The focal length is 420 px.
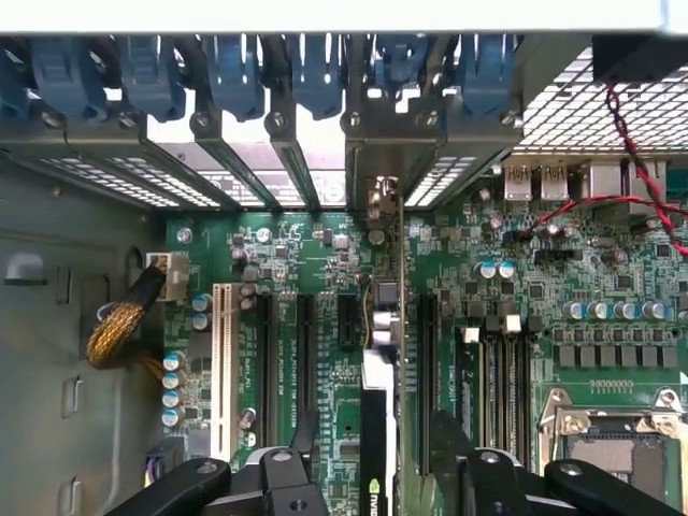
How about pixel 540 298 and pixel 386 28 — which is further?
pixel 540 298

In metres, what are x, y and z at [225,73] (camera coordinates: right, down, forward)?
(-0.028, -0.044, 0.098)

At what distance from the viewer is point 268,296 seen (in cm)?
21.5

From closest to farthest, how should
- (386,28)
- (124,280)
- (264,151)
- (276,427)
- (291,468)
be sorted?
(386,28)
(291,468)
(264,151)
(124,280)
(276,427)

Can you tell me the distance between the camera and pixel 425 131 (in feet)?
0.37

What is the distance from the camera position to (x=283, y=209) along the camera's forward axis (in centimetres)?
21.9

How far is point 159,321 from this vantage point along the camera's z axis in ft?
0.71

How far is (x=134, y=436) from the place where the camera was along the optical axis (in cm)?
20.2

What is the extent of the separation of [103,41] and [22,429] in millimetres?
121

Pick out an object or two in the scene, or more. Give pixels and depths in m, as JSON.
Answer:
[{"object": "metal bracket", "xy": [376, 194], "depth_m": 0.172}, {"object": "motherboard", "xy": [505, 323], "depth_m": 0.201}, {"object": "gpu", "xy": [378, 355], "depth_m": 0.161}]

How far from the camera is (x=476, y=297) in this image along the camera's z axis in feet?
0.72

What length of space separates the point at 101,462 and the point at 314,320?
0.365 ft

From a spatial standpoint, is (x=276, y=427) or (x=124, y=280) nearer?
(x=124, y=280)

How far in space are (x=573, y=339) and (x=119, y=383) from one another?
0.22 metres

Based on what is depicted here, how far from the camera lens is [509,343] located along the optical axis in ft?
0.69

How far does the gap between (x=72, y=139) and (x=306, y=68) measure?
0.220ft

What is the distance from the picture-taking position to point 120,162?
5.21 inches

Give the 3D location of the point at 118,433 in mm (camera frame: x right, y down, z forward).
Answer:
(-101, 77, 189)
